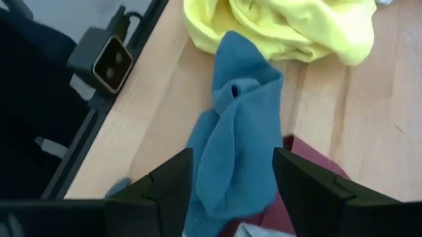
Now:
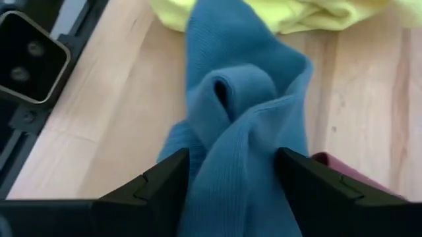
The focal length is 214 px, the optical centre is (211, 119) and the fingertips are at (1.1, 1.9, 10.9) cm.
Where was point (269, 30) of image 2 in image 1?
[265, 59]
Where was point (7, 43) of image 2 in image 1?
[108, 54]
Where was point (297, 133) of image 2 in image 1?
[274, 119]
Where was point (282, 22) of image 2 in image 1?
[273, 54]
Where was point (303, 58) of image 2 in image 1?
[280, 73]
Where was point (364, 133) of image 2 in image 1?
[318, 126]
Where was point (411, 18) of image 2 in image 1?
[347, 59]
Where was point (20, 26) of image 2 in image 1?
[114, 44]
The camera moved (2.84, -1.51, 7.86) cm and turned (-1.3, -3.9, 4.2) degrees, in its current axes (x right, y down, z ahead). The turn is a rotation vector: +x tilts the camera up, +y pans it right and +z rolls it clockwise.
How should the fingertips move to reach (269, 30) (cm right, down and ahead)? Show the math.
Match in image 1: (265, 59)
Lens distortion: small
Without the rotation = (265, 59) rotated by (1.3, 3.9, -4.2) degrees = (276, 48)
Parallax in y = 48 - 30 = 18 px
Pixels from centre = 48 - 119 = -71 px
Depth = (focal length × move down - pixels from centre × move ahead) / parallax = (214 × (-1.51) - (-71) × 7.86) / 18 = (-323.14 - (-558.06)) / 18 = 234.92 / 18 = 13.1 cm
Right of the camera = (x - centre x) × depth / focal length = (269 - 211) × 13.1 / 214 = 3.6 cm
Down from the camera = (y - centre y) × depth / focal length = (30 - 119) × 13.1 / 214 = -5.4 cm
From the fingertips = (right, down, depth) - fingertips = (3.6, -5.4, 13.1) - (1.1, 1.9, 10.9) = (2.5, -7.3, 2.2) cm
Is that point where the fingertips would close? no
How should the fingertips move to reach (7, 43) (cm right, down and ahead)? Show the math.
Match in image 1: (108, 54)
Lens distortion: small
Without the rotation = (108, 54) rotated by (1.3, 3.9, -4.2) degrees = (120, 58)
Parallax in x = 120 - 7 = 113 px
Pixels from centre = 120 - 211 = -91 px
Depth = (focal length × move right - pixels from centre × move ahead) / parallax = (214 × 2.84 - (-91) × 7.86) / 113 = (607.76 - (-715.26)) / 113 = 1323.02 / 113 = 11.7 cm
Right of the camera ≈ -11.3 cm
Down from the camera ≈ -4.2 cm
From the fingertips = (right, down, depth) - fingertips = (-11.3, -4.2, 11.7) - (1.1, 1.9, 10.9) = (-12.4, -6.1, 0.8) cm
Is that point where the fingertips would close? no
